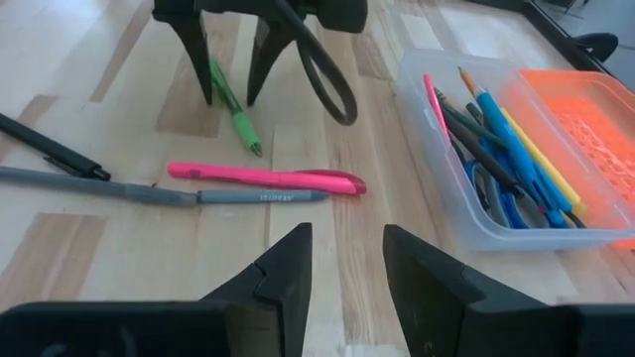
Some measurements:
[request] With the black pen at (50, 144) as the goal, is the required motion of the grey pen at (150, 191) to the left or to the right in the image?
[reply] left
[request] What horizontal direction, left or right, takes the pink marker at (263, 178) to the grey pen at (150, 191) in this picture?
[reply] left
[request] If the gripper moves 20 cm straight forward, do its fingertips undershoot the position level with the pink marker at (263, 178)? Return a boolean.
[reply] false
